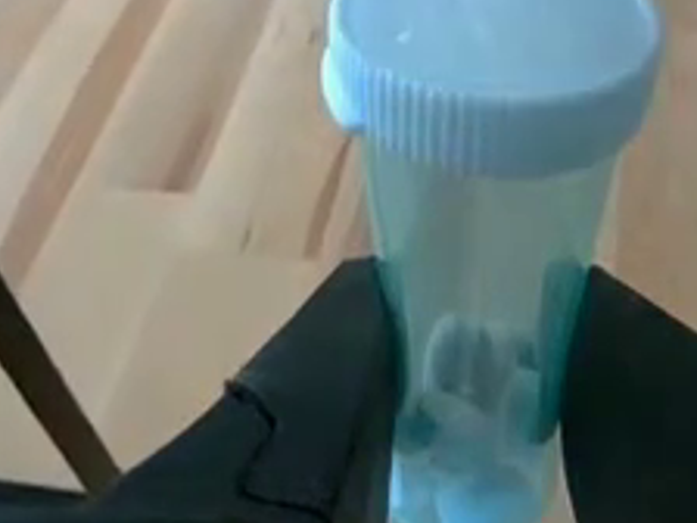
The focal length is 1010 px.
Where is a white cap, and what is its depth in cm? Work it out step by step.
Pixel: (493, 57)
Edges: (331, 36), (656, 69)
Apparent size = √((656 - 331)² + (69 - 36)²) = 327 px
Actual size ≈ 2.3 cm
Depth = focal length × actual size / apparent size = 1010 × 2.3 / 327 = 7.1 cm
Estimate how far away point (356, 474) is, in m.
0.069
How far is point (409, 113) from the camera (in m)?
0.070
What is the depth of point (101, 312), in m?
0.300
